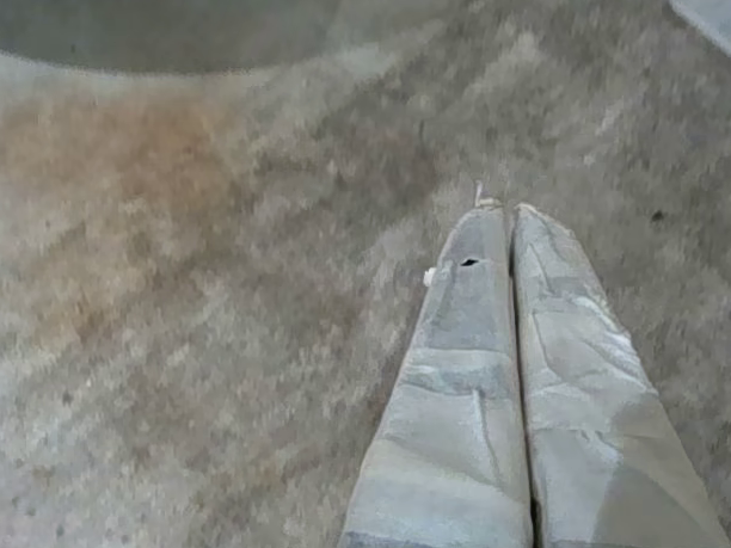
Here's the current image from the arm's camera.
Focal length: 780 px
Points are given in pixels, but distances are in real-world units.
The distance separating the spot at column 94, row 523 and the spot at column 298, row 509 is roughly 17.2 cm.
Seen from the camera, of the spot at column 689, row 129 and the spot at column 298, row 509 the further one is the spot at column 689, row 129.
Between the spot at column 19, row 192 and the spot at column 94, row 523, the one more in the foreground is the spot at column 94, row 523.
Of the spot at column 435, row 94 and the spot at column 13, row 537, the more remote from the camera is the spot at column 435, row 94.
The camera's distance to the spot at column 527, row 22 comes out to 83.9 cm.
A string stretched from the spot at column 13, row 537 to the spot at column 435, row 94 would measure 57.0 cm.
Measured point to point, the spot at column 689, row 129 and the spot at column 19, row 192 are 68.5 cm apart.
